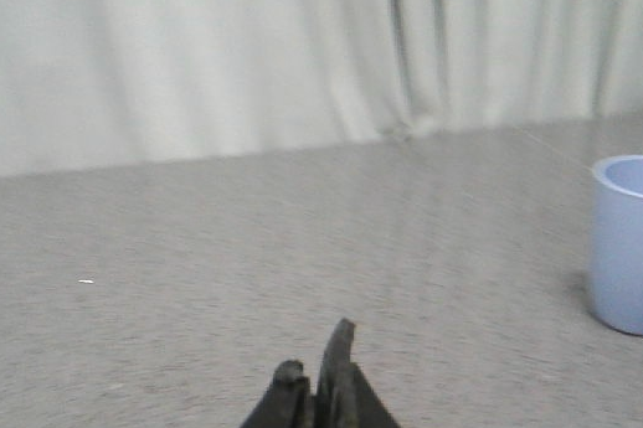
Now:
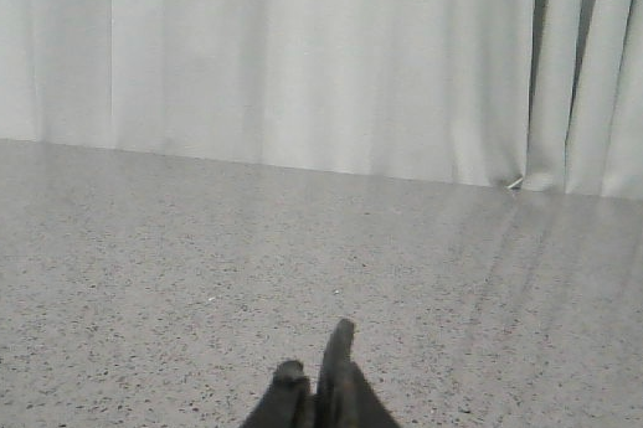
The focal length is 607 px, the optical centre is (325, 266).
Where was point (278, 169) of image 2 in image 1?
[162, 164]
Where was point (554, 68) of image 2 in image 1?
[418, 11]
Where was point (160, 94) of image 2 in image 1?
[14, 112]
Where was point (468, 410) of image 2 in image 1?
out of view
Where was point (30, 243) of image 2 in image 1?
out of view
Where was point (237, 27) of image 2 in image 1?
[79, 26]
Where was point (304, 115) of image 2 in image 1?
[176, 104]
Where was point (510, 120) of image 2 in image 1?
[385, 71]
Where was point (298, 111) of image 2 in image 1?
[168, 101]
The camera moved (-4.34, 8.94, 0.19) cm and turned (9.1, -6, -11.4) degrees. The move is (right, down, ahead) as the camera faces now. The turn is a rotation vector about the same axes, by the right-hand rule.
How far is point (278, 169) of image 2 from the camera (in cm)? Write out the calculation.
Same point in image 1: (162, 164)
Lens distortion: small
Without the rotation = (162, 164) rotated by (-9.1, 6, 11.4) degrees = (243, 239)
Disparity in y = 239 - 169 = 70 px
Pixels from centre = 239 - 266 = -27 px
Depth = (focal length * move down - pixels from centre * move ahead) / disparity = (607 * 8.94 - (-27) * 0.19) / 70 = (5426.58 - (-5.13)) / 70 = 5431.71 / 70 = 77.6 cm
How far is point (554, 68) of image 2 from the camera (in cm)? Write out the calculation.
Same point in image 1: (418, 11)
Lens distortion: small
Without the rotation = (418, 11) rotated by (-9.1, 6, 11.4) degrees = (516, 141)
Disparity in y = 141 - 68 = 73 px
Pixels from centre = 141 - 266 = -125 px
Depth = (focal length * move down - pixels from centre * move ahead) / disparity = (607 * 8.94 - (-125) * 0.19) / 73 = (5426.58 - (-23.75)) / 73 = 5450.33 / 73 = 74.7 cm
